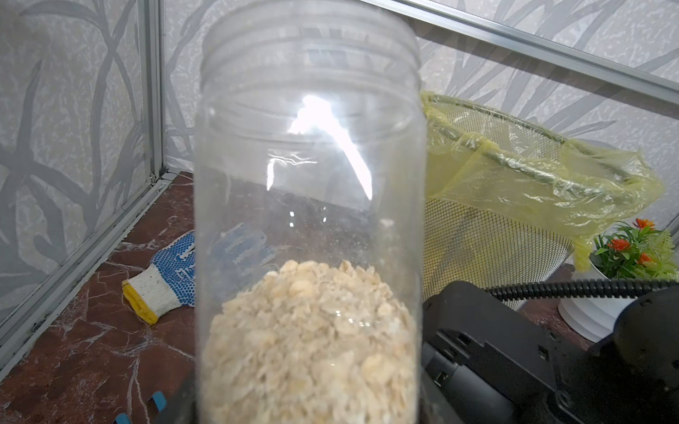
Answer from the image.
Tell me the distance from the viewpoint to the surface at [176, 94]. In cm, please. Approximately 60.1 centimeters.
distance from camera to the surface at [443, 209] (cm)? Approximately 36.0 centimeters.
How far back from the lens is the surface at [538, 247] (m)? Approximately 0.345 meters.
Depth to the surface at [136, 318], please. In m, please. Approximately 0.363 meters.
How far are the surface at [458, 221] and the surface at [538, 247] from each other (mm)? Approximately 83 millimeters.
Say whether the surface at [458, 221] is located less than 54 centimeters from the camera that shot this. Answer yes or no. Yes.
